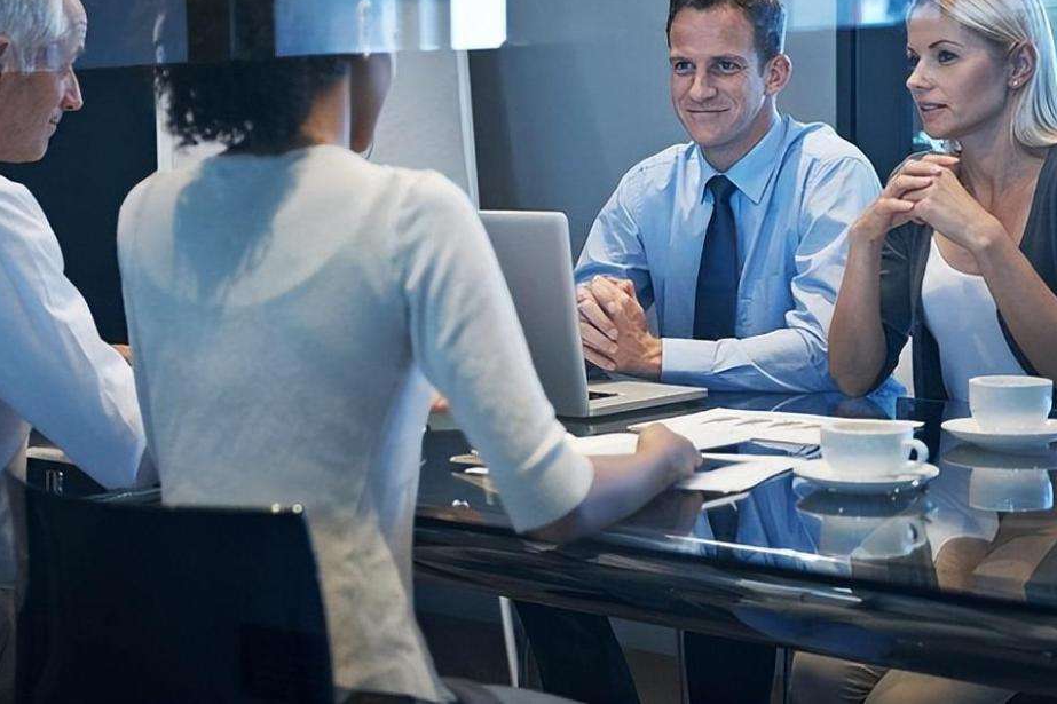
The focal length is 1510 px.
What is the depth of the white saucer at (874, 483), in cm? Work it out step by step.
Edges: (793, 474), (938, 475)
Physical span ≈ 14.5 cm
Apparent span = √((938 − 793)² + (475 − 474)²) = 145 px
Distance = focal length × physical span ÷ apparent span = 1510 × 14.5 ÷ 145 = 151.0 cm
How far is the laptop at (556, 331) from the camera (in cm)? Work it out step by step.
Edges: (485, 210), (646, 411)
Physical span ≈ 32.0 cm
Apparent span = √((646 − 485)² + (411 − 210)²) = 258 px
Distance = focal length × physical span ÷ apparent span = 1510 × 32.0 ÷ 258 = 187.3 cm
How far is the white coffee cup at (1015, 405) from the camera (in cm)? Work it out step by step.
Edges: (968, 402), (1052, 402)
Physical span ≈ 9.8 cm
Apparent span = 1052 − 968 = 84 px
Distance = focal length × physical span ÷ apparent span = 1510 × 9.8 ÷ 84 = 176.2 cm
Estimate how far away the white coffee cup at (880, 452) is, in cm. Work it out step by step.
Edges: (820, 448), (927, 448)
Physical span ≈ 10.8 cm
Apparent span = 927 − 820 = 107 px
Distance = focal length × physical span ÷ apparent span = 1510 × 10.8 ÷ 107 = 152.4 cm
